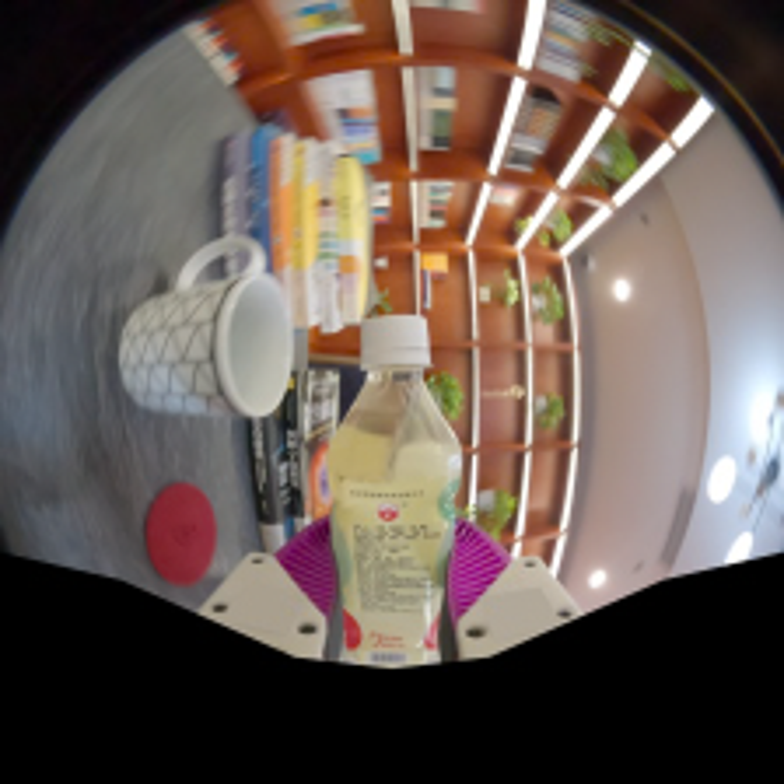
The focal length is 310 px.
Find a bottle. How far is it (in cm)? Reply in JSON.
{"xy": [393, 463], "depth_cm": 9.6}
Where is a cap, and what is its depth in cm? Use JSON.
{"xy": [386, 341], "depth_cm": 10.6}
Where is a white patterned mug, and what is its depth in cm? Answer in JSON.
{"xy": [218, 348], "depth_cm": 11.6}
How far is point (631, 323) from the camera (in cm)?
165.4
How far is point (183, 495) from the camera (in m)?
0.183
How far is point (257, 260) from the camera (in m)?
0.166
